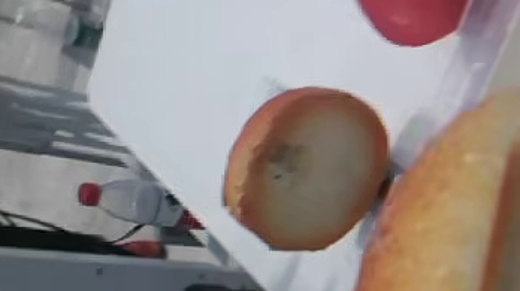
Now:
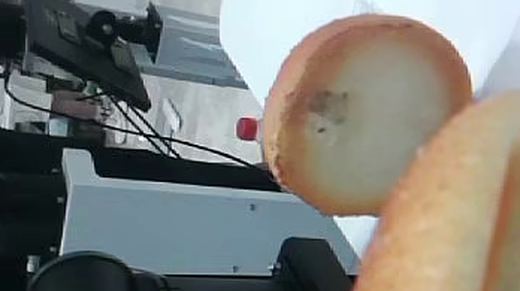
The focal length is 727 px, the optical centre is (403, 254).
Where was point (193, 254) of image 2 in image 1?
out of view
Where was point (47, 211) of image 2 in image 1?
out of view
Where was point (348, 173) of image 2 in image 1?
[295, 213]
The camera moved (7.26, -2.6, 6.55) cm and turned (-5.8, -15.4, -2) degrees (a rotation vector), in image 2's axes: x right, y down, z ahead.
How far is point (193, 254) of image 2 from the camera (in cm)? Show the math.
Same point in image 1: out of view, so can't triangulate
Depth ≈ 96.6 cm
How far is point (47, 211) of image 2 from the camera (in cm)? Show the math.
Same point in image 1: out of view, so can't triangulate
Depth ≈ 90.8 cm
